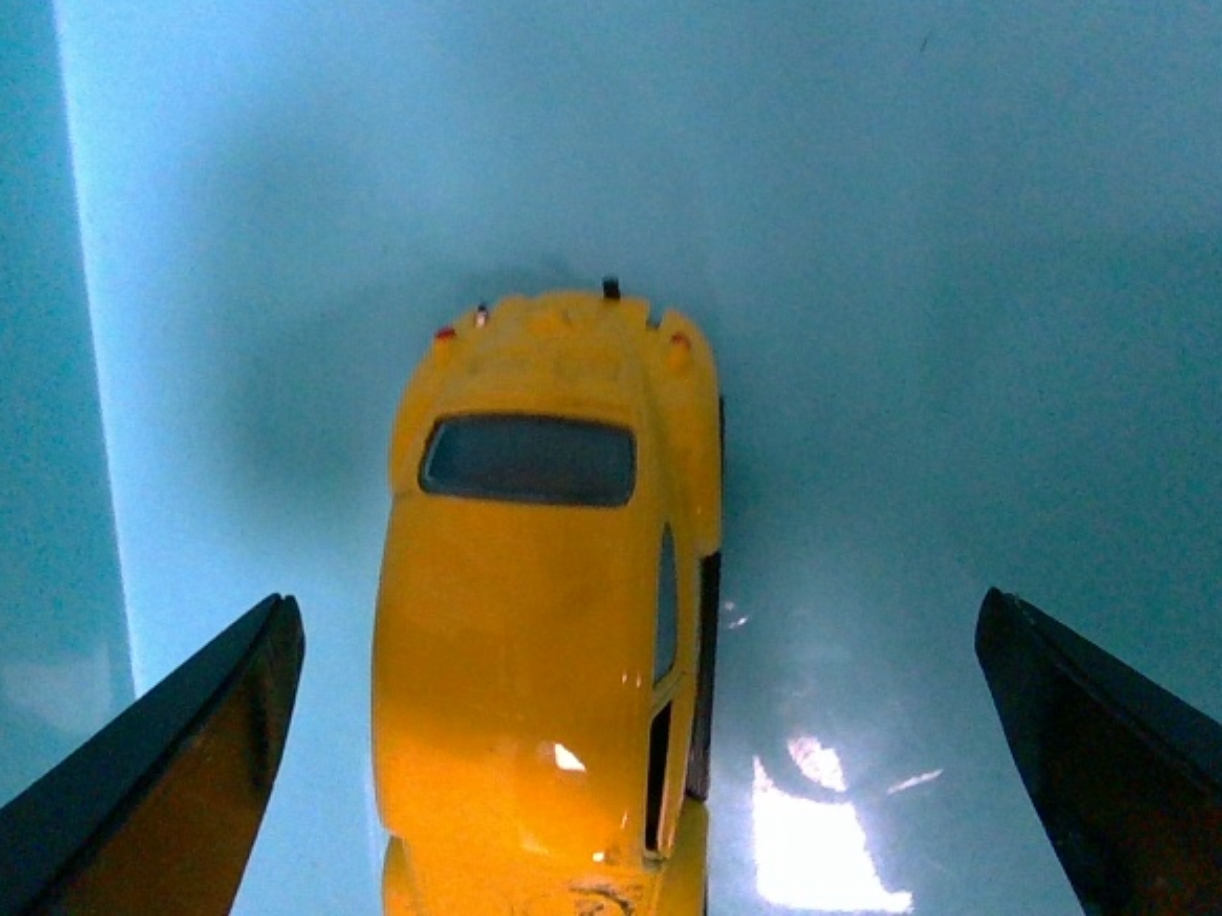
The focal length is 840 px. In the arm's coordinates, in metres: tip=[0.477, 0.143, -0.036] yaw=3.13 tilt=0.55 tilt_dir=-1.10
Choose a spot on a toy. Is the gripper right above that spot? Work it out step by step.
Toy: pixel (548, 604)
Going straight down, the gripper lands at: (623, 601)
Error right in the image ~ -0.006 m
Error up in the image ~ 0.002 m
Image right, in the arm's axes = (cos(yaw), sin(yaw)) = (cos(3.13), sin(3.13)) = (-1.000, 0.012)
Image up, in the arm's axes = (-sin(yaw), cos(yaw)) = (-0.012, -1.000)
Move = error right * image right + error up * image up = -0.006 * (-1.000, 0.012) + 0.002 * (-0.012, -1.000) = (0.006, -0.002) m
New position = tip + move = (0.477, 0.143) + (0.006, -0.002) = (0.483, 0.141) m
Distance to move = sqrt(0.006**2 + (-0.002)**2) = 0.006 m
Lined up (within 0.02 m)? 0.006 < 0.02, so yes
